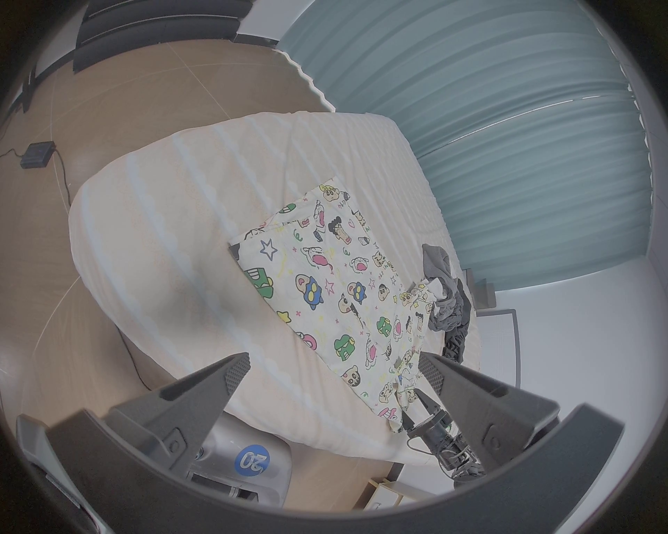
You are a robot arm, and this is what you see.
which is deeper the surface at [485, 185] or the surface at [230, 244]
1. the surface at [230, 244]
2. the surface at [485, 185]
2.
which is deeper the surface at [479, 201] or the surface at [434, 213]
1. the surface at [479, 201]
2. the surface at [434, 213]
1.
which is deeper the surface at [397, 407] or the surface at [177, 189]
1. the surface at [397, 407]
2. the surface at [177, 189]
1.
